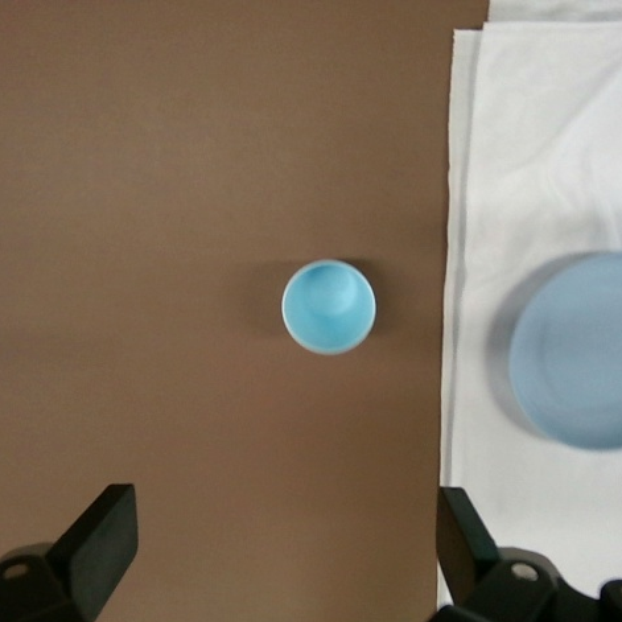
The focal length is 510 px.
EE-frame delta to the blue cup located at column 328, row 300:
19 millimeters right / 55 millimeters up / 324 millimeters forward.
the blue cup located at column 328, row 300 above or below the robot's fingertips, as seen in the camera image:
Above.
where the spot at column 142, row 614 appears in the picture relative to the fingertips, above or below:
Below.
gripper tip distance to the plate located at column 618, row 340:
445 millimeters.
